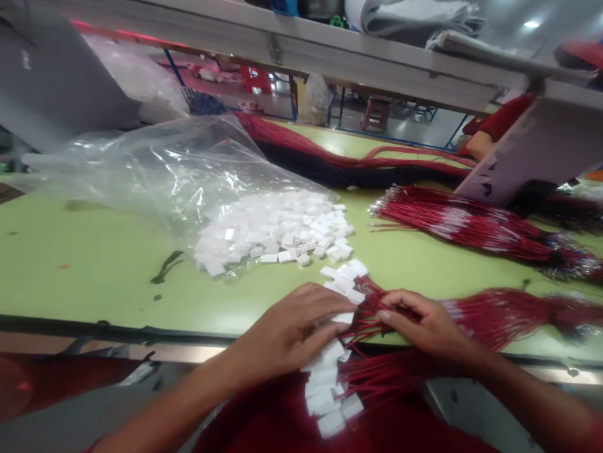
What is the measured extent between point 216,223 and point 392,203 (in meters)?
0.375

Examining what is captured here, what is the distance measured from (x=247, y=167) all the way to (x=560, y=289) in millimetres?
737

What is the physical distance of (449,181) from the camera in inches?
21.85

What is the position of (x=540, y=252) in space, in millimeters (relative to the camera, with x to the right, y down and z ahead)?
(467, 70, 274)

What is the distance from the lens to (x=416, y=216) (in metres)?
0.413

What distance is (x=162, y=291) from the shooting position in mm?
386

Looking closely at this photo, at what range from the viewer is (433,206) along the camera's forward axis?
0.435m

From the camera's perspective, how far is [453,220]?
35.1 cm

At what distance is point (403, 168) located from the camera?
0.589 m

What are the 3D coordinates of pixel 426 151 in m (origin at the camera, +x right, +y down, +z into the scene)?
(0.512, -0.425, 0.727)

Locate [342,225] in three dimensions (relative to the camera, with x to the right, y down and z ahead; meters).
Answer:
(0.089, -0.002, 0.431)

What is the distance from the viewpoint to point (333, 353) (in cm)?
23.7

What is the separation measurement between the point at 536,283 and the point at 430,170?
1.669ft

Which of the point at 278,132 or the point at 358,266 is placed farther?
the point at 278,132

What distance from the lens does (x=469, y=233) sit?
344 mm

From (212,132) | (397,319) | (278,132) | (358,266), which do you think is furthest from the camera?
(278,132)

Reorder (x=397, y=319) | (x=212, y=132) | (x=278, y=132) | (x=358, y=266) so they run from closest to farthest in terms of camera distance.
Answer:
(x=397, y=319)
(x=358, y=266)
(x=212, y=132)
(x=278, y=132)

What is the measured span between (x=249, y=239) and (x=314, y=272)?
138 millimetres

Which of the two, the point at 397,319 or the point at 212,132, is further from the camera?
the point at 212,132

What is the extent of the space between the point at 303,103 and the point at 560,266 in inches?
89.65

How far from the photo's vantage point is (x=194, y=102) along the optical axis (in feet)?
2.869

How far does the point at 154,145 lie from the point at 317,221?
0.935 feet
